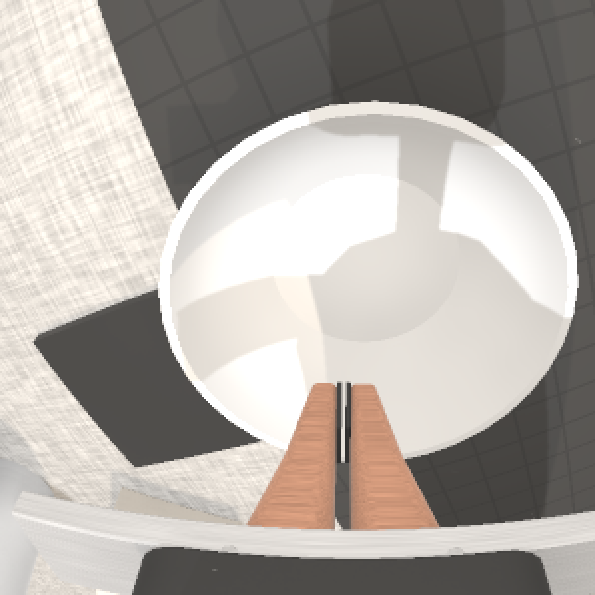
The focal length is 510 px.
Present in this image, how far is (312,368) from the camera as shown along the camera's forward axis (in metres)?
0.183

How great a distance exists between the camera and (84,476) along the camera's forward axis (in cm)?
25.4

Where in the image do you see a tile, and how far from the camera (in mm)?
[136,384], 204 mm

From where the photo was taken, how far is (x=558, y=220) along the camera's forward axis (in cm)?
11.9

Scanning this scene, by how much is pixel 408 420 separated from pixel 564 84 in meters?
0.127

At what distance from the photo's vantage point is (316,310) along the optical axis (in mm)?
180

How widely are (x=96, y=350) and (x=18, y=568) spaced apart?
0.141m

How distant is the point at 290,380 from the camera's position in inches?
7.06

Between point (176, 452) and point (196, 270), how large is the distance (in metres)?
0.113

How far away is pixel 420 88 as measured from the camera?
141 millimetres

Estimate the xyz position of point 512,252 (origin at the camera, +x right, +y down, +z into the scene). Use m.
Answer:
(0.067, -0.013, 0.147)

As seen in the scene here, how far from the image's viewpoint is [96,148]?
0.158 metres

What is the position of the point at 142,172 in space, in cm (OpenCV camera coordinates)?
(-5.3, -4.1, 16.2)

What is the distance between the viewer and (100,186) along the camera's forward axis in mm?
166

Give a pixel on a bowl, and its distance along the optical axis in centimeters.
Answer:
(370,274), 17.0 centimeters
